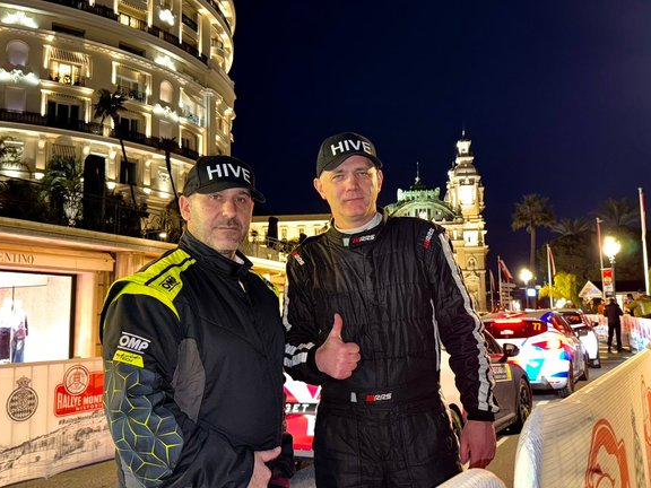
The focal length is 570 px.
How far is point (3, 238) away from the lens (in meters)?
16.9

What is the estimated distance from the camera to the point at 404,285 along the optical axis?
3003 mm

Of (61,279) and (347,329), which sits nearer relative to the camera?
(347,329)

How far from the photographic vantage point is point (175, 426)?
205cm

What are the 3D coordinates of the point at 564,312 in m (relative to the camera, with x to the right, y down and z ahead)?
(8.65, 2.47, 20.28)

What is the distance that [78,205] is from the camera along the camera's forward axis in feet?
63.3

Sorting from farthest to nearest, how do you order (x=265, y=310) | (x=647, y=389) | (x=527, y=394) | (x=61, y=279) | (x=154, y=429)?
(x=61, y=279)
(x=527, y=394)
(x=647, y=389)
(x=265, y=310)
(x=154, y=429)

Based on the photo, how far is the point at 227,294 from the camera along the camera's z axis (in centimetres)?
248

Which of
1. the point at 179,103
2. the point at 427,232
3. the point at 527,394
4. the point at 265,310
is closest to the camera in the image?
the point at 265,310

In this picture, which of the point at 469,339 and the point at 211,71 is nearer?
the point at 469,339

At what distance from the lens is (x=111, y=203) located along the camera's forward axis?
21172mm

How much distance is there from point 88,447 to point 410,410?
21.6 feet

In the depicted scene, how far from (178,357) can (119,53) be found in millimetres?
42037

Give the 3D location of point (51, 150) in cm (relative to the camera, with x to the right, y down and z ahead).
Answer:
(-1792, -610, 3785)

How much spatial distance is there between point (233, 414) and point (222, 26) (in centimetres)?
5377

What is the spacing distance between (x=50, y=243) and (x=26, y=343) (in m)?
3.40

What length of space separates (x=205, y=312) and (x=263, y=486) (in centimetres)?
71

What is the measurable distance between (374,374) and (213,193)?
120 centimetres

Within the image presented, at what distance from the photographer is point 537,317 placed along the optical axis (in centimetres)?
1117

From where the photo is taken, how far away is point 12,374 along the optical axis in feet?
23.5

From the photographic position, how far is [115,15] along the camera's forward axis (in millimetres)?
39895

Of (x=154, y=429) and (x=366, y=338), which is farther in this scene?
(x=366, y=338)

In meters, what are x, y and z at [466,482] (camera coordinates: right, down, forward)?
(0.32, 0.55, 1.29)
